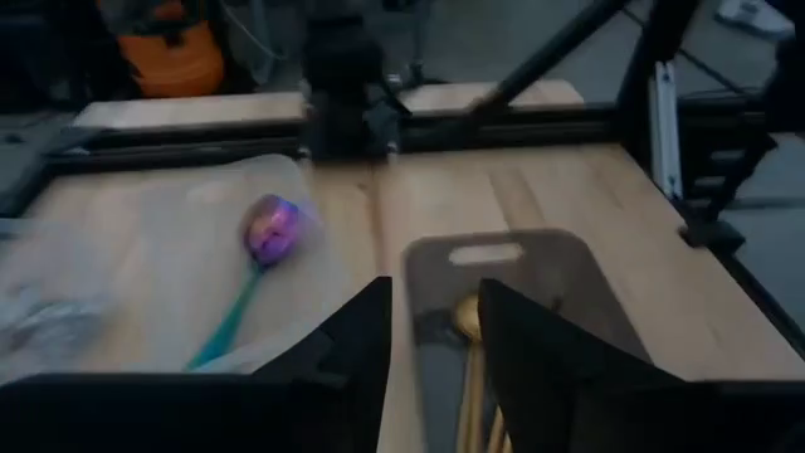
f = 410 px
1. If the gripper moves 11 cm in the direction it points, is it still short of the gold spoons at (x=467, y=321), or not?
yes
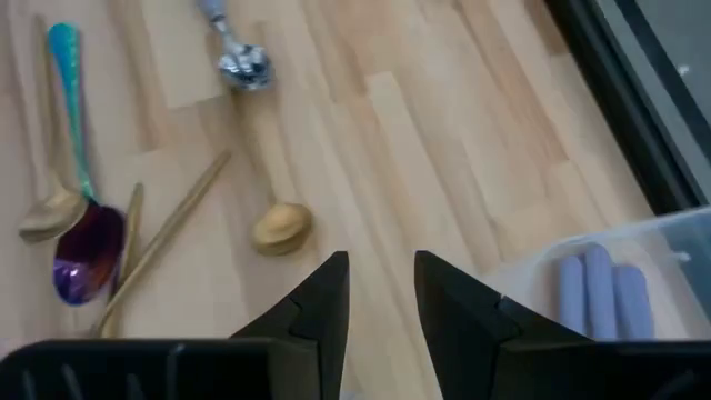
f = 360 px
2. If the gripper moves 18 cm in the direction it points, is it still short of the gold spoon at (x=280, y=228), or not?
no
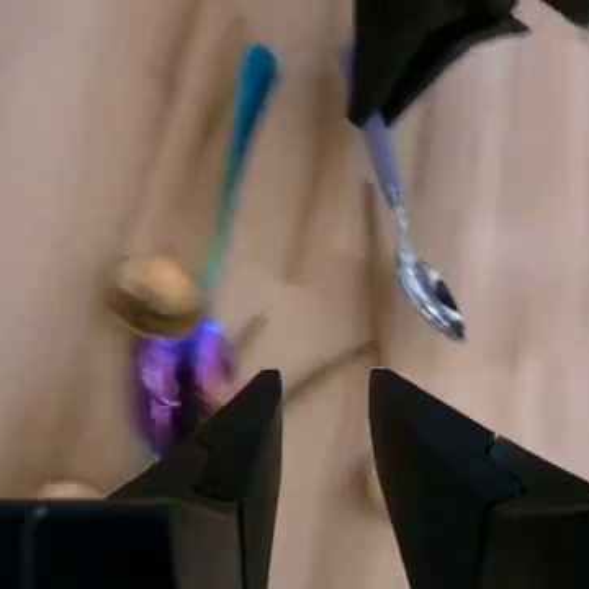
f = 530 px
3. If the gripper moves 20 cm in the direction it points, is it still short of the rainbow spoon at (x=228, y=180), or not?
no
